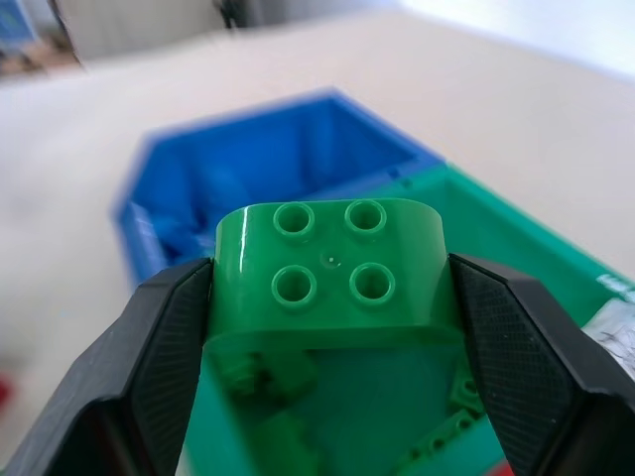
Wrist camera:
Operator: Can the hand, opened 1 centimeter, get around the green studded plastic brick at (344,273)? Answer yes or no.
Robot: no
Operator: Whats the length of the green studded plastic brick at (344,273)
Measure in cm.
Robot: In real life, the green studded plastic brick at (344,273) is about 5.5 centimeters long.
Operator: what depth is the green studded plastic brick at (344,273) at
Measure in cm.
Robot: From the viewpoint of this photo, the green studded plastic brick at (344,273) is 8.5 centimeters away.
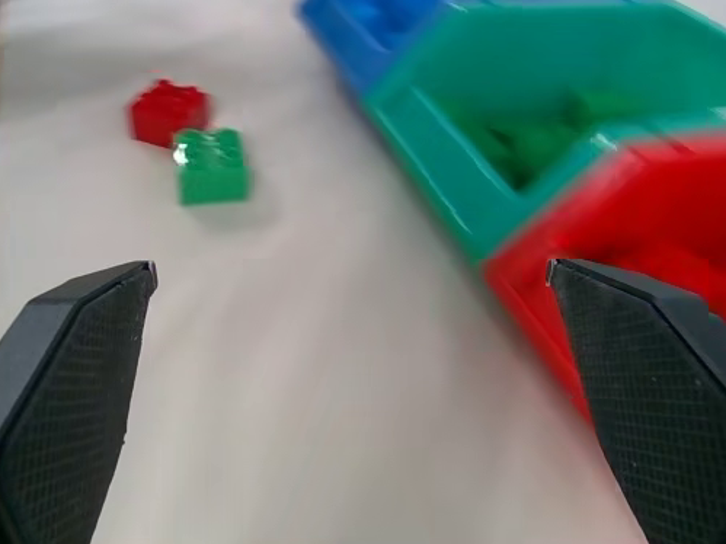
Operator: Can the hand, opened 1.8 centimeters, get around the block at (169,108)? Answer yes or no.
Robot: no
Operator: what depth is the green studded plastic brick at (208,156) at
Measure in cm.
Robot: From the viewpoint of this photo, the green studded plastic brick at (208,156) is 25.7 centimeters away.
